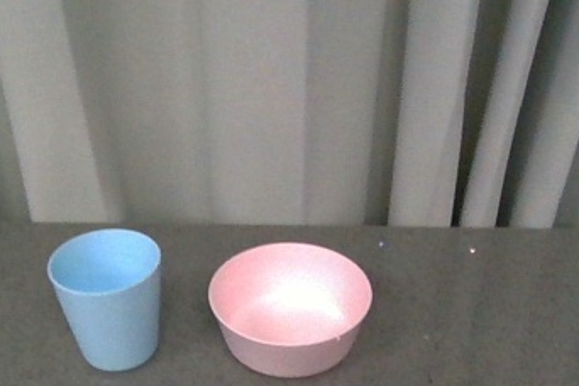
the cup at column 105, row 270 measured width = 6.4 centimetres
